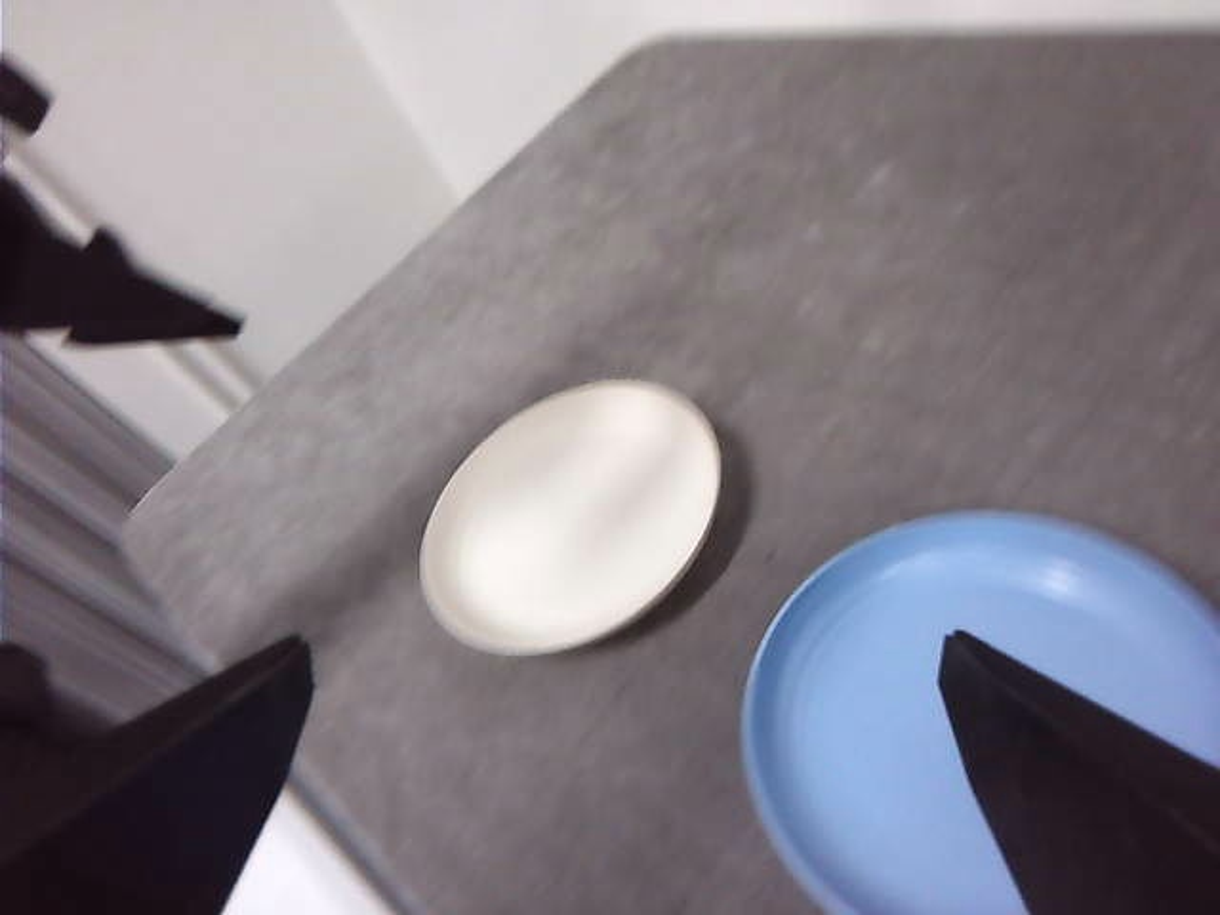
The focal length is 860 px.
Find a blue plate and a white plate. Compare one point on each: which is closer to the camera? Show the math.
Blue plate: pixel (866, 805), depth ≈ 36.8 cm
White plate: pixel (574, 515), depth ≈ 54.9 cm
Comparison: 36.8 < 54.9
Answer: blue plate
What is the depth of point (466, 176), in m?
1.53
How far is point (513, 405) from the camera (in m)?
0.65
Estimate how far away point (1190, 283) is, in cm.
47.7
